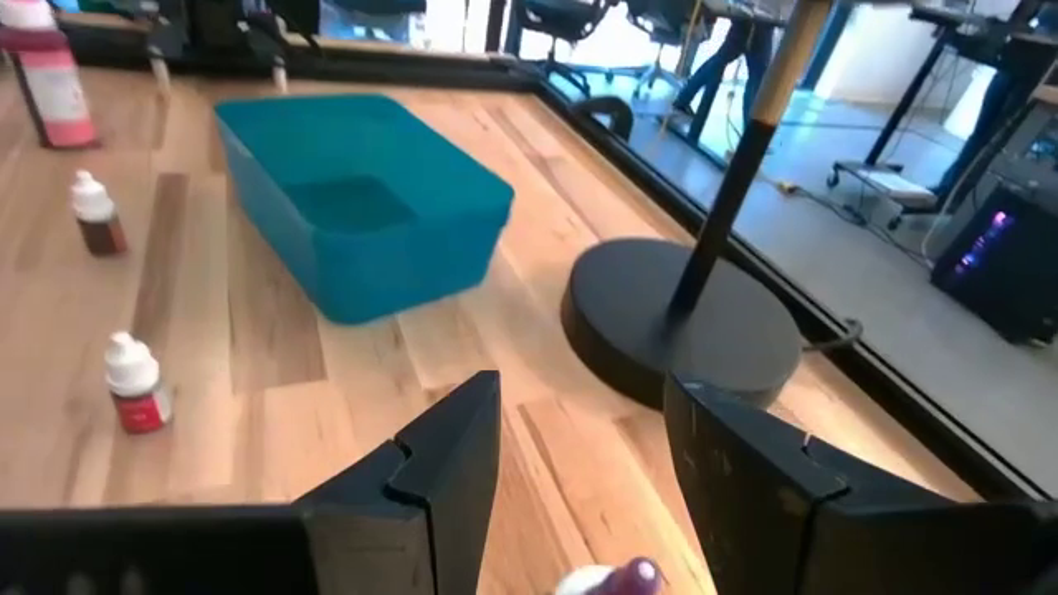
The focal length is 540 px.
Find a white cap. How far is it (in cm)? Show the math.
Position in the image: (134, 372)
Edge pixels: (132, 337), (132, 395)
Span in the image = 395 - 337 = 58 px
Real span: about 2.3 cm
Depth = focal length * real span / span in the image = 540 * 2.3 / 58 = 21.4 cm
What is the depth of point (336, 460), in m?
0.239
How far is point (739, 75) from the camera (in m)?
3.742
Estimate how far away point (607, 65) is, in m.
3.638
